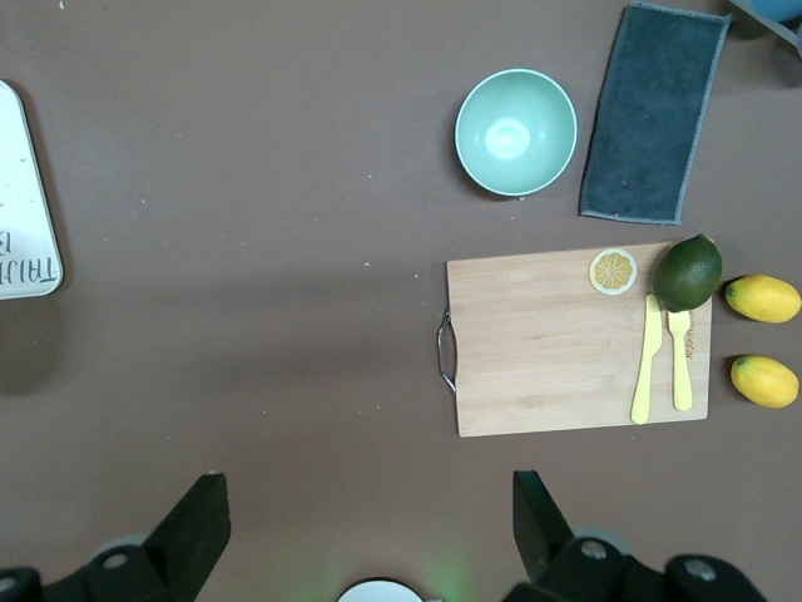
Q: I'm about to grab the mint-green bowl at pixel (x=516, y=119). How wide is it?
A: My estimate is 5.2in.
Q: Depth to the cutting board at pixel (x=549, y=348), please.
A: I'd say 24.5in.
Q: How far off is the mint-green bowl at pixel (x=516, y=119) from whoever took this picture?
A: Roughly 22.2in from the viewpoint.
